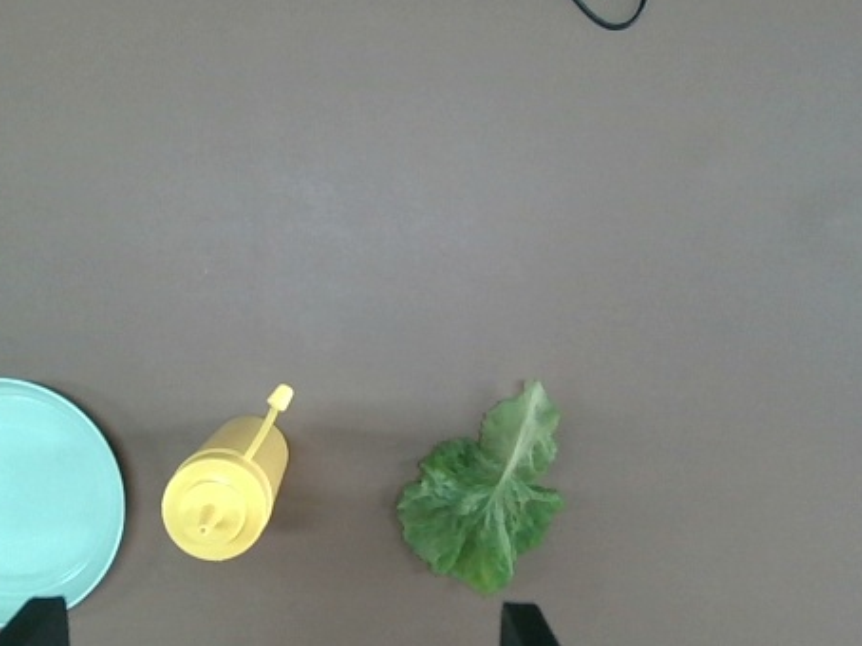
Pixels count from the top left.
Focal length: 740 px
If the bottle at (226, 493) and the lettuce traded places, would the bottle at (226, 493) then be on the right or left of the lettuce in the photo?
right

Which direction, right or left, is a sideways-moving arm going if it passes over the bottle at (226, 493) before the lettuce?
right

